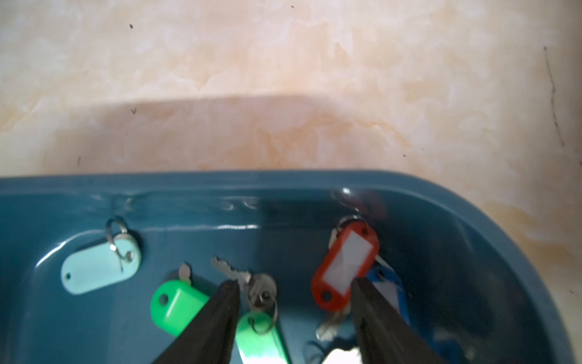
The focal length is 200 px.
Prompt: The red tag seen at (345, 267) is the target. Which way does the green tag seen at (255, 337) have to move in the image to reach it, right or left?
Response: right

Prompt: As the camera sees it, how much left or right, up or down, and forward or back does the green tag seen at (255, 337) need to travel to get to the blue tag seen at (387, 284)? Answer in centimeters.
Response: right: 7.0; up: 2.6; forward: 0.1

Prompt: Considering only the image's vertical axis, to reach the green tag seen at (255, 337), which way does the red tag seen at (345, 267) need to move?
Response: down

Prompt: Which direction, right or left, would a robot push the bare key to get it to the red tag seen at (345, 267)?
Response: right

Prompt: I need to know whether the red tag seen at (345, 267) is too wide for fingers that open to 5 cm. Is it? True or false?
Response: False.

